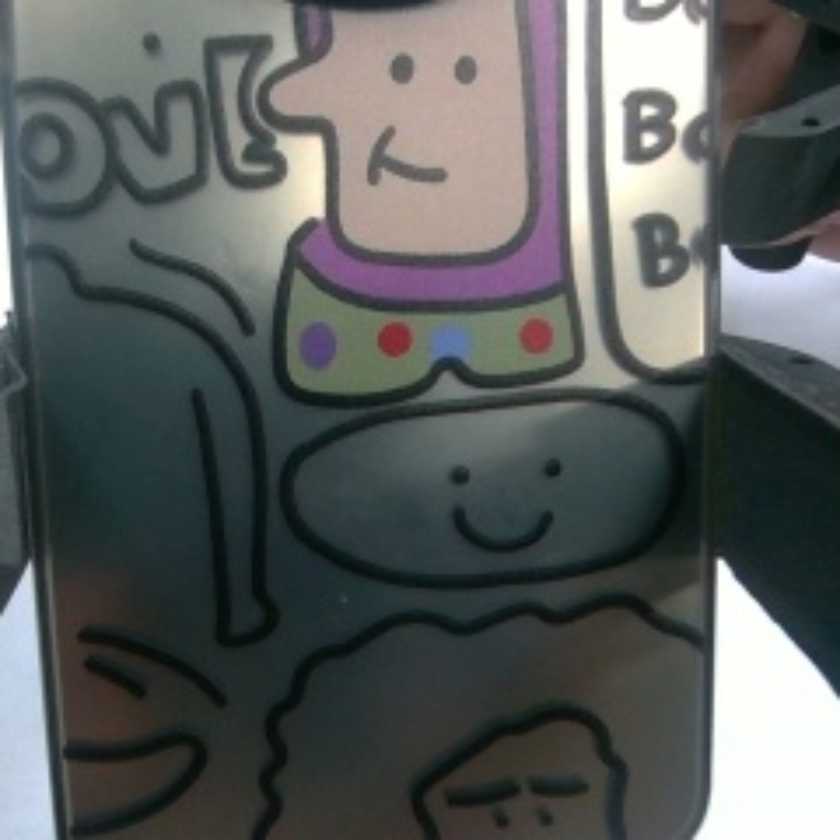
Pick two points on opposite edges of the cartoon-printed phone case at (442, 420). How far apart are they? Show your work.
Real span ≈ 7.4 cm
Endpoints: (29, 420), (701, 420)
Apparent span = 701 - 29 = 672 px
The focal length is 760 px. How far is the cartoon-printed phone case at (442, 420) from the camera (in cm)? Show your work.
Depth = focal length × real span / apparent span = 760 × 7.4 / 672 = 8.4 cm
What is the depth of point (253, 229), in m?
0.078
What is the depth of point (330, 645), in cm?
8.2
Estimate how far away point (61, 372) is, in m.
0.080
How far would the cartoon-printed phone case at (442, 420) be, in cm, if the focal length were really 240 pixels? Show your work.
Depth = focal length × real span / apparent span = 240 × 7.4 / 672 = 2.6 cm
